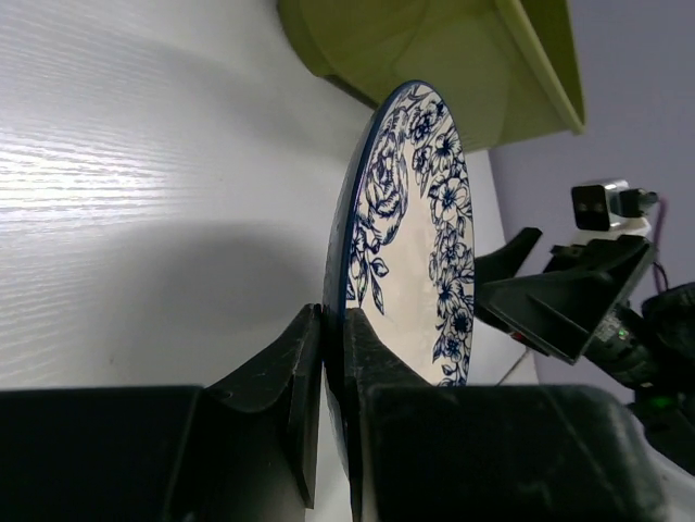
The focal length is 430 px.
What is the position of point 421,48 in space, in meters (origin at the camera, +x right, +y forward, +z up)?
(0.054, 0.317, 0.164)

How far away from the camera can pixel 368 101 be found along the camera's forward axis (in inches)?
16.86

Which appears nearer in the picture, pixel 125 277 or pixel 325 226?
pixel 125 277

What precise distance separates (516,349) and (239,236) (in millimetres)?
571

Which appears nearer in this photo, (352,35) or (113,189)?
(113,189)

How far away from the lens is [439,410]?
0.033 m

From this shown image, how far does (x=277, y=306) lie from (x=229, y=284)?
4.1cm

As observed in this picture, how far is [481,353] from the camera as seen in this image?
571 millimetres

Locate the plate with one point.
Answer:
(418,228)

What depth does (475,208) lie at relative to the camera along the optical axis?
635 millimetres

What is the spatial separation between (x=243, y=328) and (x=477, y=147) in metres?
0.385

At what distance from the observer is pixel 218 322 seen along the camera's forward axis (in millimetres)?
248

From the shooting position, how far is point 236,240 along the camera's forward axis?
268 mm

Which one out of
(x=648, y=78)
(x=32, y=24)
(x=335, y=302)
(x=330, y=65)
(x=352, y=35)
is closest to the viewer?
(x=335, y=302)

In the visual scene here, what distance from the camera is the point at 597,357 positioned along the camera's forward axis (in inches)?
13.12

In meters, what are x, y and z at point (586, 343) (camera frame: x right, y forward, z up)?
(0.158, 0.281, -0.051)

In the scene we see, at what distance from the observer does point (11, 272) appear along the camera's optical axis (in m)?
0.172

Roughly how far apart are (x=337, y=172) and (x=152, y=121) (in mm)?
165
